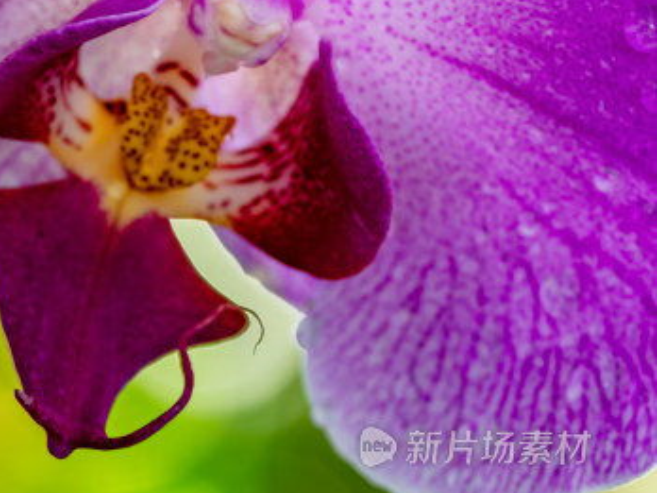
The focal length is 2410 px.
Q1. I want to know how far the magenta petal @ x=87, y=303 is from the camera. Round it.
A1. It's 19 cm away.

